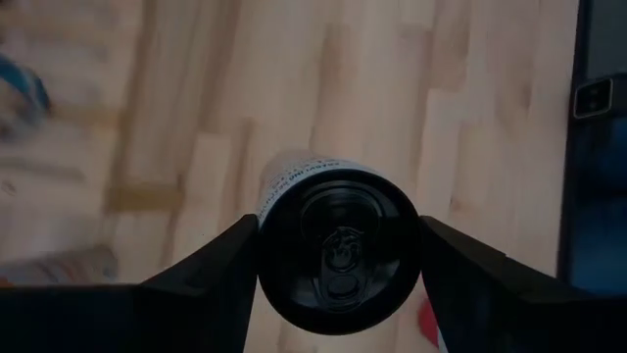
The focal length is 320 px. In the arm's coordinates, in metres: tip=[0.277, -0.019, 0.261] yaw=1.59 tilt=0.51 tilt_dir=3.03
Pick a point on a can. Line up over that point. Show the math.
Can: at (338, 260)
Going straight down, the gripper lands at: (345, 235)
Gap right in the image ≈ -0.004 m
Gap up in the image ≈ -0.007 m
Image right, in the arm's axes = (cos(yaw), sin(yaw)) = (cos(1.59), sin(1.59)) = (-0.019, 1.000)
Image up, in the arm's axes = (-sin(yaw), cos(yaw)) = (-1.000, -0.019)
Move = gap right × image right + gap up × image up = -0.004 × (-0.019, 1.000) + (-0.007) × (-1.000, -0.019) = (0.007, -0.004) m
New position = tip + move = (0.277, -0.019) + (0.007, -0.004) = (0.284, -0.023) m
Length of the move = √(0.007² + (-0.004)²) = 0.008 m
Lined up already (within 0.02 m)? 0.008 < 0.02, so yes
